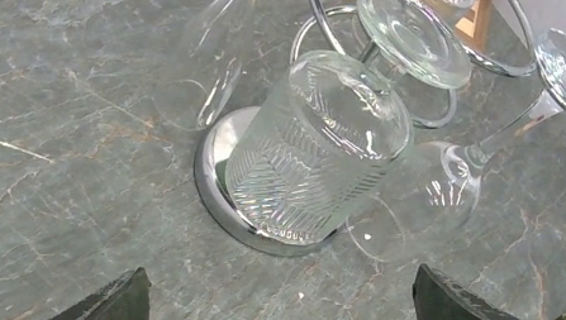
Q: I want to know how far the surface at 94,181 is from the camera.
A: 0.421 metres
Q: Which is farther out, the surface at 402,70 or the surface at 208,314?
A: the surface at 208,314
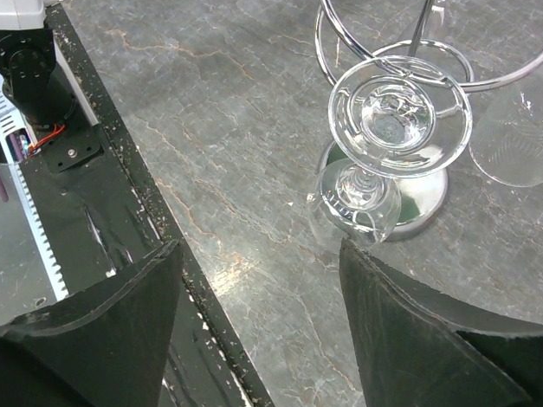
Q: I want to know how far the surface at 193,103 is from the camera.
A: 0.507 metres
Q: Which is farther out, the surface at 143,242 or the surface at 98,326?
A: the surface at 143,242
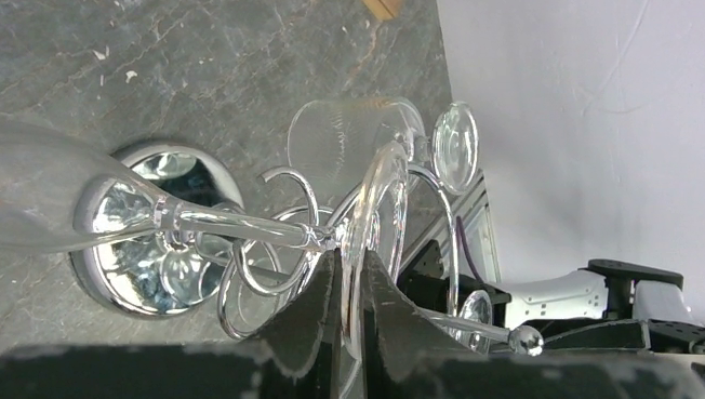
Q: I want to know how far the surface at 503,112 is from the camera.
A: 0.790 metres
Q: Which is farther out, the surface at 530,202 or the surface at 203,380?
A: the surface at 530,202
